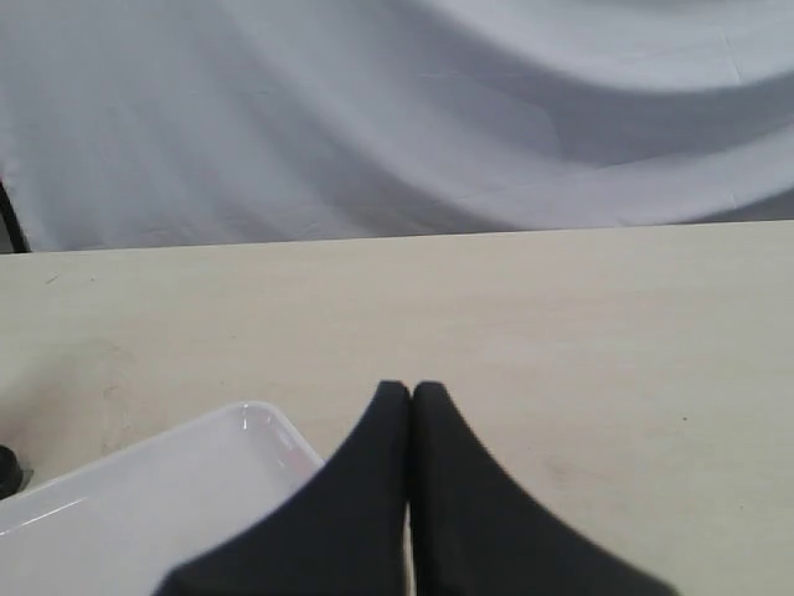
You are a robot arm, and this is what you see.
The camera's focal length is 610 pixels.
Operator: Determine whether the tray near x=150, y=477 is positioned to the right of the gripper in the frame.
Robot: no
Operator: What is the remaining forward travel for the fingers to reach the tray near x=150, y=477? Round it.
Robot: roughly 23 centimeters
